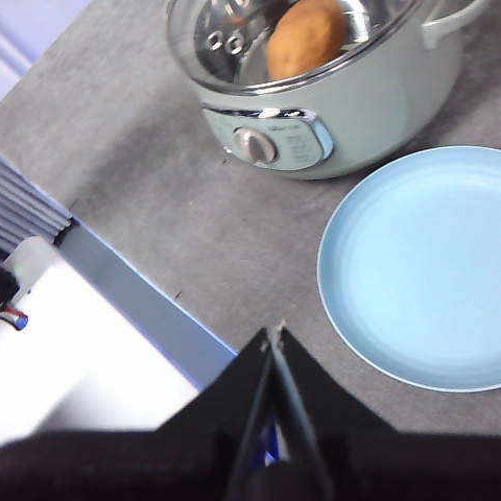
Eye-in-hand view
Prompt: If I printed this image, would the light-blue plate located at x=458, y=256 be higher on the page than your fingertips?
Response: yes

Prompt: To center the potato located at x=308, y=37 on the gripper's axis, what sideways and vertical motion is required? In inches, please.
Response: 1.2 in to the right, then 3.8 in up

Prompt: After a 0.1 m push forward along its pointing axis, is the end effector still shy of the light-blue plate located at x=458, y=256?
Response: yes

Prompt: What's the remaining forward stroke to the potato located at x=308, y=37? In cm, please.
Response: about 33.2 cm

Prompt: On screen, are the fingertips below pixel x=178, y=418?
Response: no

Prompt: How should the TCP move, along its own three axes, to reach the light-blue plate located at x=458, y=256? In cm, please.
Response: 14.8 cm to the right, then 6.8 cm down, then 23.1 cm forward

